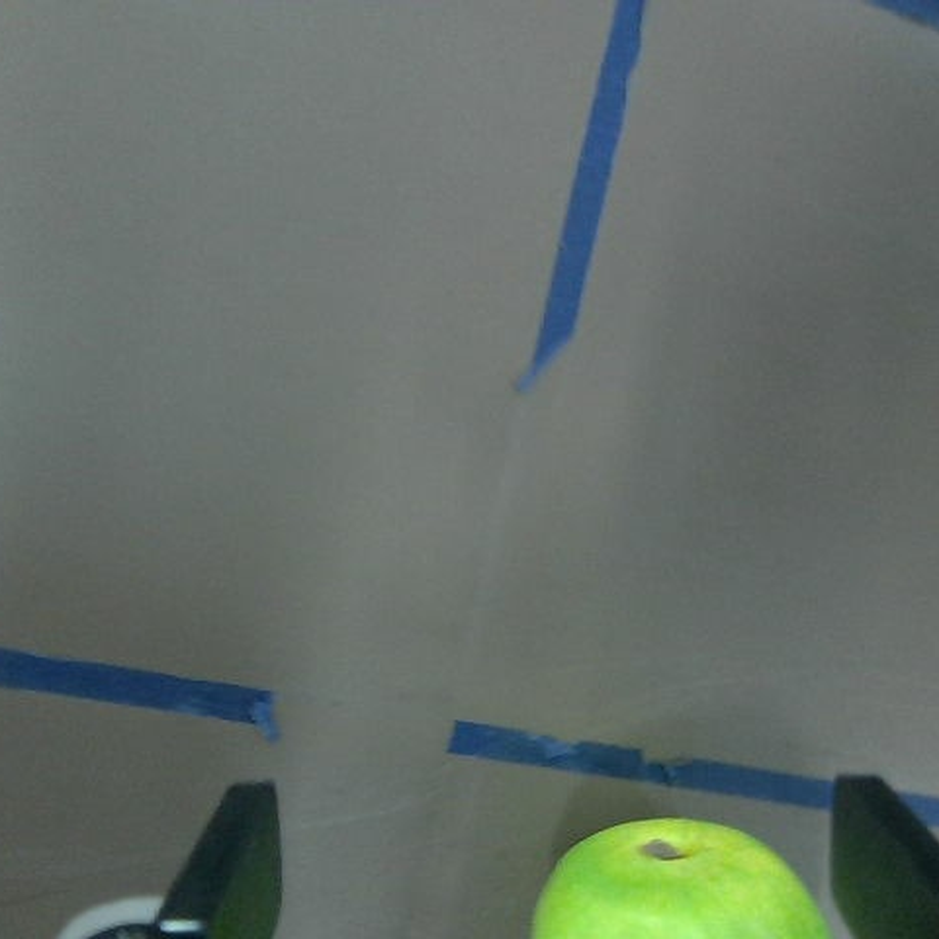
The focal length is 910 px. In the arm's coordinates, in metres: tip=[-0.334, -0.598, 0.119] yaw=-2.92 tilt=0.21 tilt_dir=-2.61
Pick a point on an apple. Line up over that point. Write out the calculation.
Apple: pixel (654, 879)
Going straight down, the gripper lands at: (444, 641)
Offset right in the image ≈ 0.053 m
Offset up in the image ≈ -0.062 m
Image right, in the arm's axes = (cos(yaw), sin(yaw)) = (cos(-2.92), sin(-2.92)) = (-0.976, -0.220)
Image up, in the arm's axes = (-sin(yaw), cos(yaw)) = (0.220, -0.976)
Move = offset right × image right + offset up × image up = 0.053 × (-0.976, -0.220) + (-0.062) × (0.220, -0.976) = (-0.065, 0.049) m
New position = tip + move = (-0.334, -0.598) + (-0.065, 0.049) = (-0.399, -0.549) m
Distance to move = √((-0.065)² + 0.049²) = 0.081 m
Lined up before the move (within 0.02 m)? 0.081 ≥ 0.02, so no
